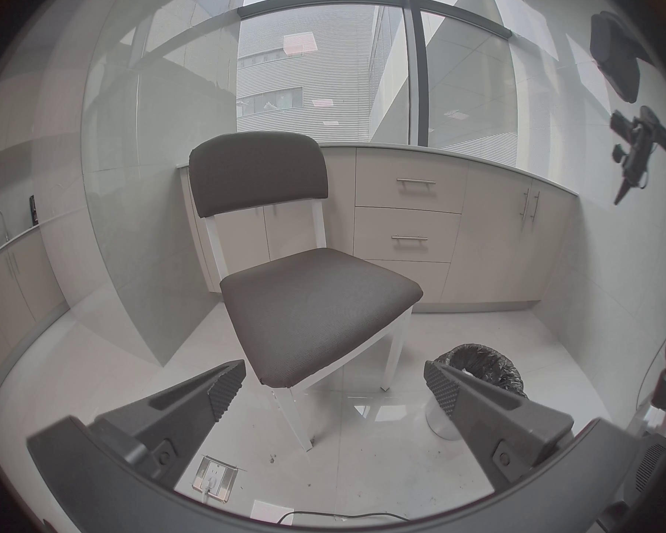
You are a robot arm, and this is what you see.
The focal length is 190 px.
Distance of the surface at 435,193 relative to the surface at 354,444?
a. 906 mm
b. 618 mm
a.
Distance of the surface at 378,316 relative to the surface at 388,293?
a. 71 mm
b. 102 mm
a.
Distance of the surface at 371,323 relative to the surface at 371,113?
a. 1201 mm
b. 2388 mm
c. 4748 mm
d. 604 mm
a.
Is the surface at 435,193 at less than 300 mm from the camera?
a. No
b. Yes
a.
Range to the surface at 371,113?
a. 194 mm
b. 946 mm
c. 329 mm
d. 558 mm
b.
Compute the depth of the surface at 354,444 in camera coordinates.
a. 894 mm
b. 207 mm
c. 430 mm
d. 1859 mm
c.
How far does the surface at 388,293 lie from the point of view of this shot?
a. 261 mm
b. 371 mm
b.
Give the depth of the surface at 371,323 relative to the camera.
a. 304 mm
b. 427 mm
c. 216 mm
a.
